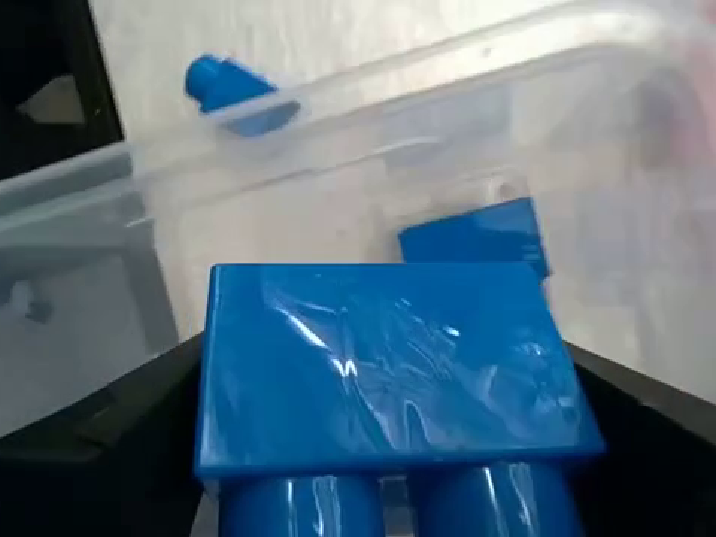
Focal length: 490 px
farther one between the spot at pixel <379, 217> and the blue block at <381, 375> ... spot at pixel <379, 217>
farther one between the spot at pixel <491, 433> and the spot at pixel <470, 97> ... spot at pixel <470, 97>
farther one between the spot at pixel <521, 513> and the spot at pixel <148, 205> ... spot at pixel <148, 205>
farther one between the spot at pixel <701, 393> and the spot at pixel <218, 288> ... spot at pixel <701, 393>
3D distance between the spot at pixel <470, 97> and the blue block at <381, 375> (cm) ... 21.9
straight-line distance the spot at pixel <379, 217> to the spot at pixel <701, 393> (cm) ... 18.7
